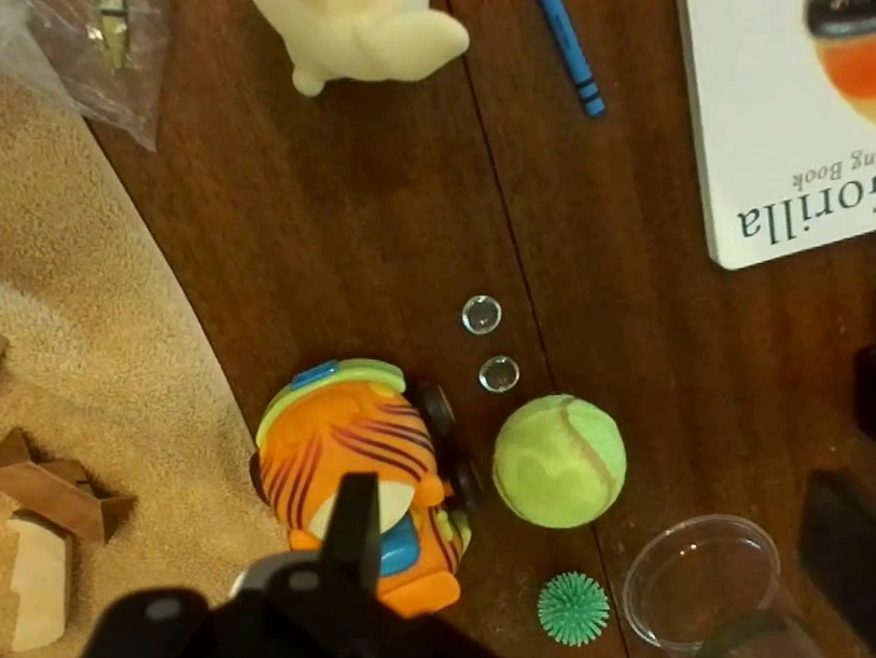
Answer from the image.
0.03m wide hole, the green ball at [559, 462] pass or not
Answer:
no
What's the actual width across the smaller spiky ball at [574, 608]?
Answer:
0.038m
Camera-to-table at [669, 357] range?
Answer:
0.401m
